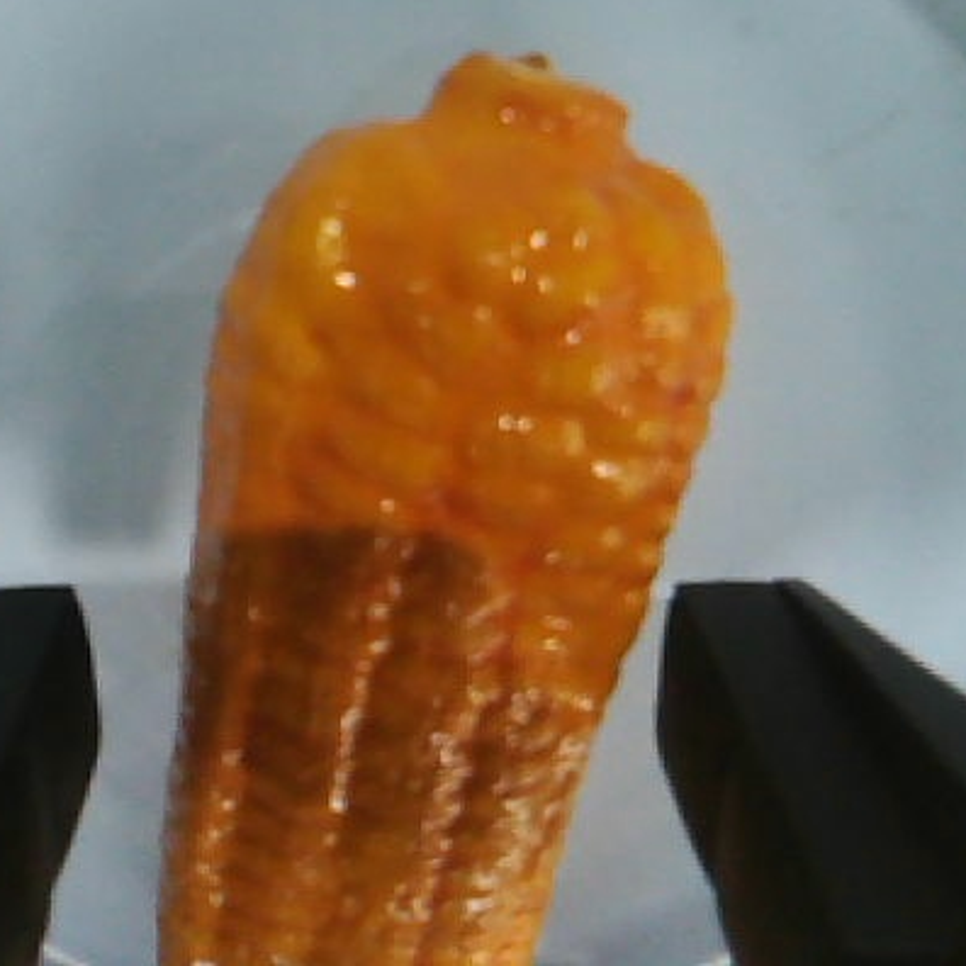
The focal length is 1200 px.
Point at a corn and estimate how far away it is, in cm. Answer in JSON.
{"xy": [465, 371], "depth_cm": 9.4}
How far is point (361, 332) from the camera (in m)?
0.095
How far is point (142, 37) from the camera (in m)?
0.130
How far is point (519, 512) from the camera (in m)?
0.098
